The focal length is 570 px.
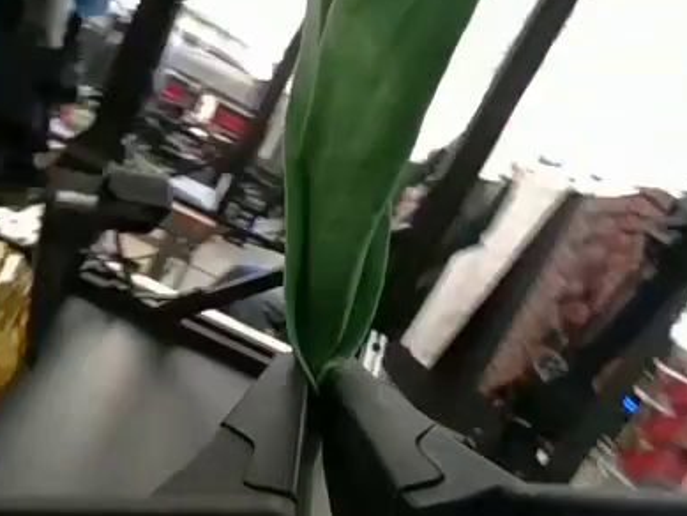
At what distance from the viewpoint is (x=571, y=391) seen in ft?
2.375

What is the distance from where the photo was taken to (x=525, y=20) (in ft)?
2.228

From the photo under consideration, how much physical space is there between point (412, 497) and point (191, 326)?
2.096 ft

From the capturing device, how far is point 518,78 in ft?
2.221

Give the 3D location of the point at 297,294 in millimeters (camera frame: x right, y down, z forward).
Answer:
(-8, 6, 97)

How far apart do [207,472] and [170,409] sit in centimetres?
44.3

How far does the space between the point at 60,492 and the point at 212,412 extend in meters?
0.208

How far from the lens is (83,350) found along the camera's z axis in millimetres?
483

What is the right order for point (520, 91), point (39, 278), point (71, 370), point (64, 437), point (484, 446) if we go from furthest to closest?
1. point (484, 446)
2. point (520, 91)
3. point (71, 370)
4. point (64, 437)
5. point (39, 278)

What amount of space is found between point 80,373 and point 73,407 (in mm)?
56

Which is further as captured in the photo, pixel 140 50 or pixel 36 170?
pixel 140 50

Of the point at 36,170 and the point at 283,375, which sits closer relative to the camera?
the point at 283,375

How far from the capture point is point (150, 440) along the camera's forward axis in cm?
41.0

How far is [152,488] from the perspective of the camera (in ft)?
1.171

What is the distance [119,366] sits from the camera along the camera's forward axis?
1.609 ft

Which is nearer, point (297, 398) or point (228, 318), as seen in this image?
point (297, 398)

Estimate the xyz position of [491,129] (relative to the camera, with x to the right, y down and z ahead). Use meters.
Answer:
(0.163, -0.144, 0.680)

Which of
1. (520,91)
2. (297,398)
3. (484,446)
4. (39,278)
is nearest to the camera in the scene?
(297,398)

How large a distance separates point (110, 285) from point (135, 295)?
0.035 meters

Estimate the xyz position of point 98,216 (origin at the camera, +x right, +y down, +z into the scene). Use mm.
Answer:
(-120, -21, 266)

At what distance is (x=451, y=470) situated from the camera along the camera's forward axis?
2.55 inches

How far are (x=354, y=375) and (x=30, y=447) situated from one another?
319 mm

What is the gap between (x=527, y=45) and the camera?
0.673 meters
